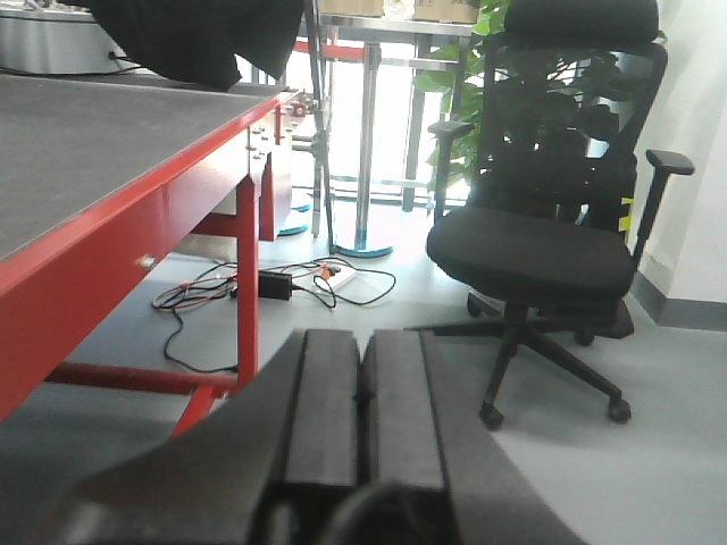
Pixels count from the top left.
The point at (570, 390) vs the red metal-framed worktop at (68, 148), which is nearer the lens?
Looking at the point at (570, 390) and the red metal-framed worktop at (68, 148), what sits nearer the lens is the red metal-framed worktop at (68, 148).
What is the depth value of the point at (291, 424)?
The z-distance from the camera to the point at (291, 424) is 0.09 m.
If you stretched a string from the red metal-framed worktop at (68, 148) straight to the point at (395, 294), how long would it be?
distance from the red metal-framed worktop at (68, 148) to the point at (395, 294) is roughly 1.44 m
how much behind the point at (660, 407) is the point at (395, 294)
How much farther the point at (395, 294) is than the point at (660, 407) from the camera: 0.53 m.
